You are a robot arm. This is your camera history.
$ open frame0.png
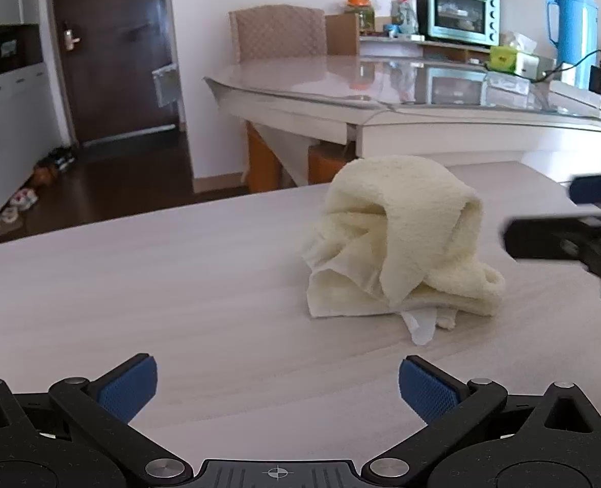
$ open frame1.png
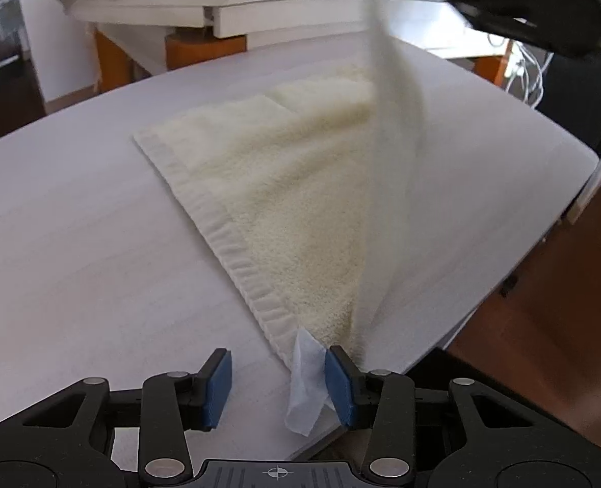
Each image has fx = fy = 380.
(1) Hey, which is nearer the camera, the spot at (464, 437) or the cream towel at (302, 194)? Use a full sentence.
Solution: Of the spot at (464, 437) and the cream towel at (302, 194), the one in front from the camera's view is the spot at (464, 437).
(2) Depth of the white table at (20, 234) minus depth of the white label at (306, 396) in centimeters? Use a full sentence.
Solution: Along the optical axis, the white table at (20, 234) is offset behind the white label at (306, 396) by 5 cm.
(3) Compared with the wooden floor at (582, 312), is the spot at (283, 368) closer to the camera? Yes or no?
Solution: Yes.
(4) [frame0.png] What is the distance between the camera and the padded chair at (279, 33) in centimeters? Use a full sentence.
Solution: From the lens, the padded chair at (279, 33) is about 147 cm away.
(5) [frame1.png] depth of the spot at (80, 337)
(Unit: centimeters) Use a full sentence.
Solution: The distance between the lens and the spot at (80, 337) is 16 cm.
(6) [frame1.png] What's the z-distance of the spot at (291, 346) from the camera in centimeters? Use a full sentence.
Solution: The spot at (291, 346) is at a depth of 17 cm.
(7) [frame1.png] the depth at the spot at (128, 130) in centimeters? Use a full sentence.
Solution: The spot at (128, 130) appears at a camera distance of 30 cm.
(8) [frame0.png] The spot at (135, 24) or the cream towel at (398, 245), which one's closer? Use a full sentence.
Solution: Comparing how far the cream towel at (398, 245) and the spot at (135, 24) are from the camera, the nearer is the cream towel at (398, 245).
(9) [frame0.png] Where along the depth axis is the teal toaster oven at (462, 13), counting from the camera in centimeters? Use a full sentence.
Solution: From where the picture was taken, the teal toaster oven at (462, 13) is about 147 cm away.
